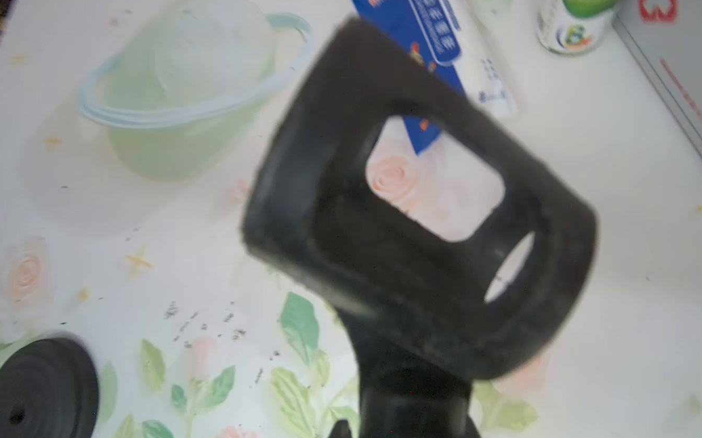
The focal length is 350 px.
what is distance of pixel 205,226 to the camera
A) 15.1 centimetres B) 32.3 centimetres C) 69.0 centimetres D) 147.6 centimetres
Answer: B
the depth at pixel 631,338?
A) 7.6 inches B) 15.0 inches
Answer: A
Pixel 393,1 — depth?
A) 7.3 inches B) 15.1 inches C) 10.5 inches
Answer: C
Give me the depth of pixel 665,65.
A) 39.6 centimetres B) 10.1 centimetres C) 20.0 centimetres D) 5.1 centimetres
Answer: C
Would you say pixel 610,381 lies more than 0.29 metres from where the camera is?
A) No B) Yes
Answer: A
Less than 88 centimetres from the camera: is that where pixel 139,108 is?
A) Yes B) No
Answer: A
